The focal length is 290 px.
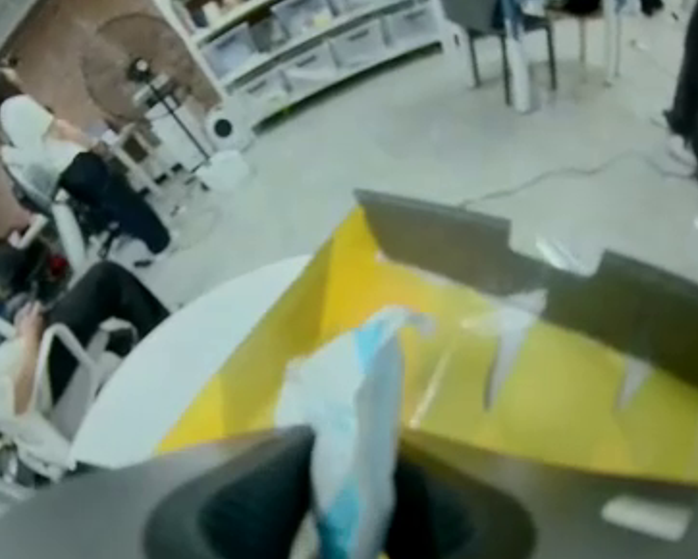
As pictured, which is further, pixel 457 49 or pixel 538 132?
pixel 457 49

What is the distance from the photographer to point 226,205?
1.986 meters

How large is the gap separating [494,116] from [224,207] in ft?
6.120

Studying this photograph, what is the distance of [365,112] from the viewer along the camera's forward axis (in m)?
2.034

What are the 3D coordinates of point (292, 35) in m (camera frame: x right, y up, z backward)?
(-0.455, 2.055, -2.005)

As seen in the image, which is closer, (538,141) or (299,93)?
(538,141)

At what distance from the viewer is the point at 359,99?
2.223 m

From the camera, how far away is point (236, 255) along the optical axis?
1.590m

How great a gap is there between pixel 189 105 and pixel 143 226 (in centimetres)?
143.0

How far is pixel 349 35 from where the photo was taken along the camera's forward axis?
2108mm

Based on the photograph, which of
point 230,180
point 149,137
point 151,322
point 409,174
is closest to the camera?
point 151,322

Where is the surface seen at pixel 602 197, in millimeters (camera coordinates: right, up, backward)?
(1059, 340, -986)

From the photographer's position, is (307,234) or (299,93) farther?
(299,93)

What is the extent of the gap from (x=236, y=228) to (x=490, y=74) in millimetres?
2136

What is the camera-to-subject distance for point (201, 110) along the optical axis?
2.570 meters

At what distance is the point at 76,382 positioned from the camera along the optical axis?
755 mm

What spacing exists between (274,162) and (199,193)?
790 millimetres

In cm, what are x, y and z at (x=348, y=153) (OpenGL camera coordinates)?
(-0.2, 80.7, -177.7)

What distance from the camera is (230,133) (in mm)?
2402

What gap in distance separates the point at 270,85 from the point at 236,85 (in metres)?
0.308

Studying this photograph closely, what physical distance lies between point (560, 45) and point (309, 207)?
2.591m

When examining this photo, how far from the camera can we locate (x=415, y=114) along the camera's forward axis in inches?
69.89

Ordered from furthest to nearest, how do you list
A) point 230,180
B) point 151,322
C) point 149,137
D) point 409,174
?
point 149,137, point 230,180, point 409,174, point 151,322
